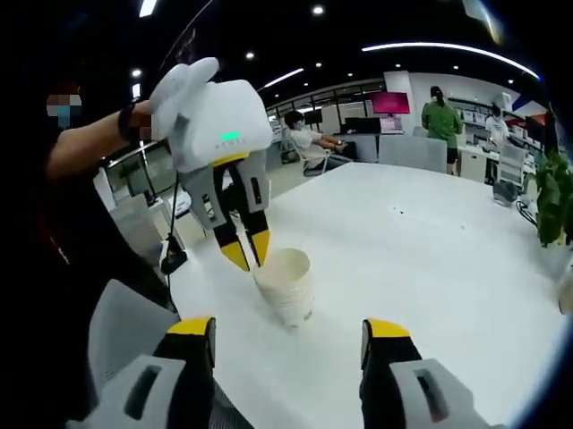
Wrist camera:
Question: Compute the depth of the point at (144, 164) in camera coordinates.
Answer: about 407.7 cm

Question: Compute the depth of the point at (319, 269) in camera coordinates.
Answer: about 37.0 cm

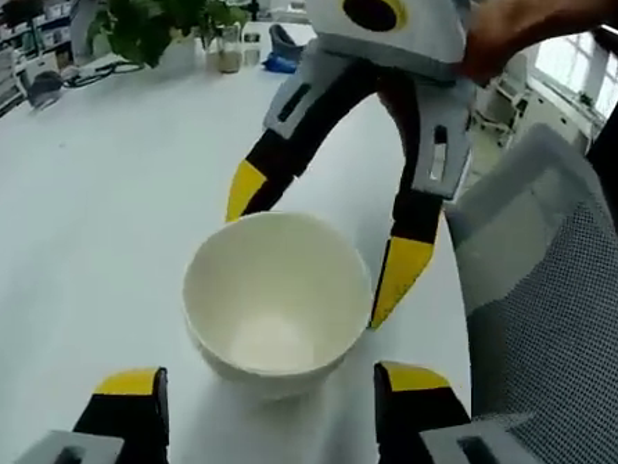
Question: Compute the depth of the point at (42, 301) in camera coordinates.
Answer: about 18.2 cm

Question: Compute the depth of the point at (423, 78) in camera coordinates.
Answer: about 12.8 cm

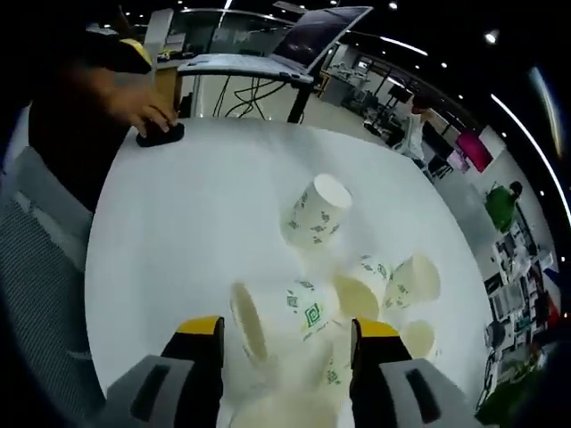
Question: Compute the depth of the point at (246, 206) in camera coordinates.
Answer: about 25.4 cm

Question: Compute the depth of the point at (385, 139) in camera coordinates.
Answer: about 349.2 cm

